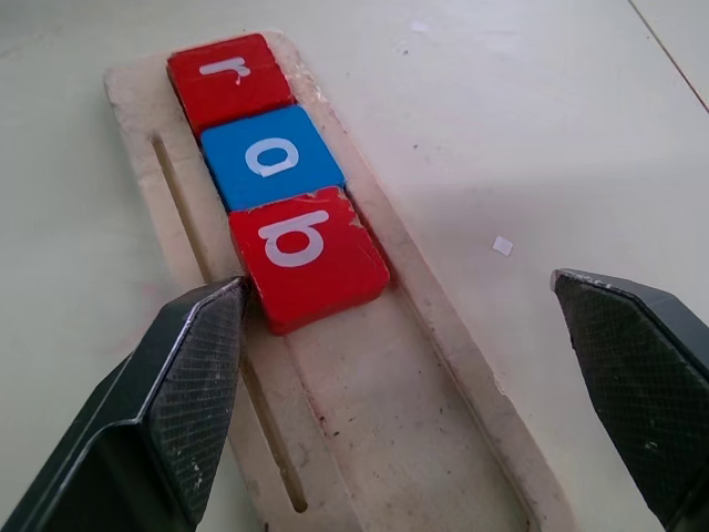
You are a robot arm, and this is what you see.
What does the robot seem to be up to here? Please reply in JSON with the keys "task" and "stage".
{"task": "arranging letter tiles in a holder", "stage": "gripper open, not holding a tile"}
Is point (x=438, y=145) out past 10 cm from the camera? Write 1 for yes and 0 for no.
1
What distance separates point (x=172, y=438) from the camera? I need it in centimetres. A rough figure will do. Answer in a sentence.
Point (x=172, y=438) sits 6 cm from the camera.
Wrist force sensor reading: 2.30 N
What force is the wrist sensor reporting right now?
The wrist force sensor reads 2.30 N.
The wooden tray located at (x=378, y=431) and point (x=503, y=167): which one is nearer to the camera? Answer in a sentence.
Measured from the camera, the closer of the wooden tray located at (x=378, y=431) and point (x=503, y=167) is the wooden tray located at (x=378, y=431).
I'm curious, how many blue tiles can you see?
Just one.
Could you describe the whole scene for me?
A worn, pale tray with grooves lies on a whitish surface, holding a row of red and blue tiles marked with white letters. Two black gripper fingers reach in from the left and right, and a tiny white scrap lies on the surface beside the tray.
